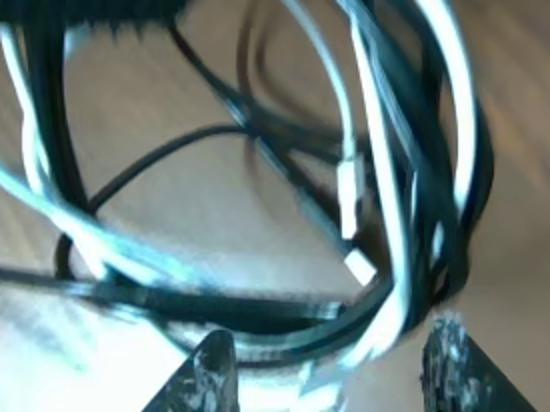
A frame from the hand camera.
- Depth comparison between the spot at pixel (545, 203) and the spot at pixel (89, 395): which is farther?
- The spot at pixel (89, 395).
- Tell me which of the spot at pixel (139, 133) and the spot at pixel (493, 147) is more distant from the lens.
- The spot at pixel (139, 133).
- Checking: how far is the spot at pixel (545, 203) from the spot at pixel (139, 133)? In centimeters, please.
- Approx. 17.2 centimeters.
- The spot at pixel (413, 381) to the spot at pixel (203, 223), how far? In centimeters, please.
- Approx. 10.5 centimeters.
- Is the spot at pixel (413, 381) further away from the camera than the spot at pixel (7, 281)? (yes/no)
- No.
- is the spot at pixel (203, 223) further away than 13 centimeters from cam
(yes/no)
- Yes.
- What is the direct line distance between the spot at pixel (7, 281) and the spot at pixel (493, 147)? In centimeters, please.
- Approx. 21.7 centimeters.
